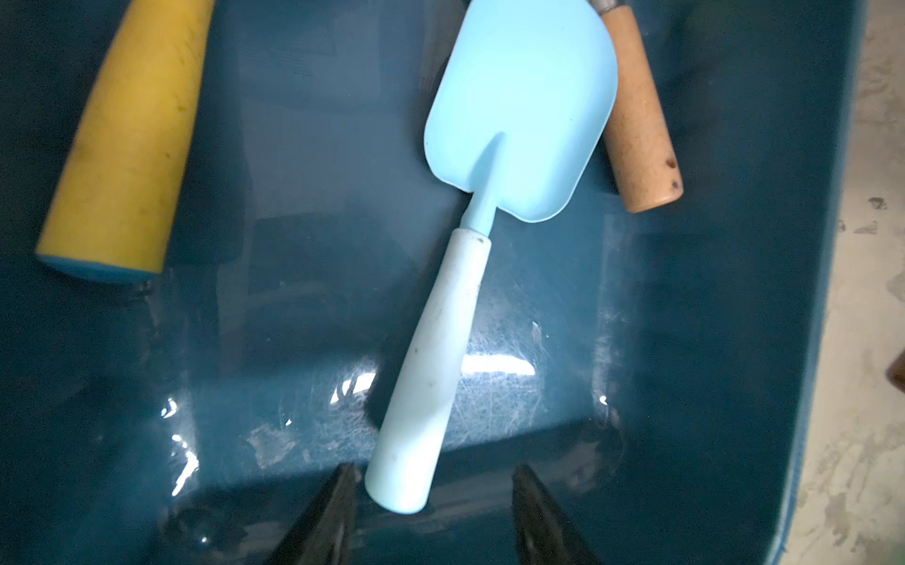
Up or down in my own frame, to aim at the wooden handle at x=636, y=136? up
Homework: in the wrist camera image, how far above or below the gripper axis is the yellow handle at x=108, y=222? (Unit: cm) up by 6.3cm
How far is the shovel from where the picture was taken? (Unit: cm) 12.8cm
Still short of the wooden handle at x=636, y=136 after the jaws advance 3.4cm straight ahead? yes
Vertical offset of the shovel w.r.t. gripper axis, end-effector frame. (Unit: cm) up by 9.1cm
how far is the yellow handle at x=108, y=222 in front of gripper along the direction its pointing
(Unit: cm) 1.5cm
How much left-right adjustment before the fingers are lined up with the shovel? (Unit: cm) right by 3.6cm
